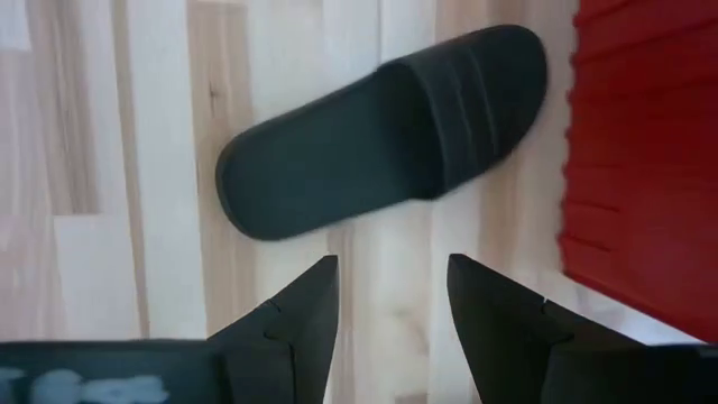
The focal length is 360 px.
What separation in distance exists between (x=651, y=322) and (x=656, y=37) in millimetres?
297

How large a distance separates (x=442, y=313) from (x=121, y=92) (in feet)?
0.955

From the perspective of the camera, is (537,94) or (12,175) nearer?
(12,175)

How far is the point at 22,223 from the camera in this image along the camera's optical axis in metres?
0.227

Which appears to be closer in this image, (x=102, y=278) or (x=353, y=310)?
(x=102, y=278)

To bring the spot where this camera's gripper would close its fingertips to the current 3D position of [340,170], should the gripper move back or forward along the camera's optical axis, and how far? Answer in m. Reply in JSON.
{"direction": "forward", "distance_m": 0.136}

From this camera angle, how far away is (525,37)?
26.8cm

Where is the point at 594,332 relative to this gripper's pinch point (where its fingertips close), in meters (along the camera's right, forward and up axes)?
(0.029, -0.048, -0.003)

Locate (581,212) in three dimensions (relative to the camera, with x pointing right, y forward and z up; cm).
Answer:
(19.1, 31.3, -0.8)

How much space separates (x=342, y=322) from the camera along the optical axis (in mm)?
291

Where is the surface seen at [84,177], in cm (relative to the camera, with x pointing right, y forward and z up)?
(-17.8, 23.3, 1.7)

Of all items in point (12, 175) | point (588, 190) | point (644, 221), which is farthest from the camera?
point (588, 190)

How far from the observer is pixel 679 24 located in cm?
22.9

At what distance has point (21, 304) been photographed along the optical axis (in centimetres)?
23.2

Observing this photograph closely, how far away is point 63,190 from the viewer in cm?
23.0

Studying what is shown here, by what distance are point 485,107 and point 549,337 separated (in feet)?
0.689

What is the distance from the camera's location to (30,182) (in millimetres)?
225

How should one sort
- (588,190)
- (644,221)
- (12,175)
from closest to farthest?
(12,175) < (644,221) < (588,190)

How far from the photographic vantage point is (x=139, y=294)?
249 mm

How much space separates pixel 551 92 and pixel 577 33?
2.16 inches

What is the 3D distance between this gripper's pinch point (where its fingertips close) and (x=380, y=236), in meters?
0.181

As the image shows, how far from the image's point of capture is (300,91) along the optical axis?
26.1 cm

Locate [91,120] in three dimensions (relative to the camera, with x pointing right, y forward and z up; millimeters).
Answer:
(-172, 230, 53)

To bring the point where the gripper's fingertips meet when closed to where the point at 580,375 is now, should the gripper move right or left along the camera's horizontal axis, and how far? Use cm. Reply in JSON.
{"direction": "right", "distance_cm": 2.1}

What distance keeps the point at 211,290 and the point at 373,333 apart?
0.431 ft

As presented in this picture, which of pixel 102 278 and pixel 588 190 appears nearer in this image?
pixel 102 278

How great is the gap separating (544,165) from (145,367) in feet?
1.131
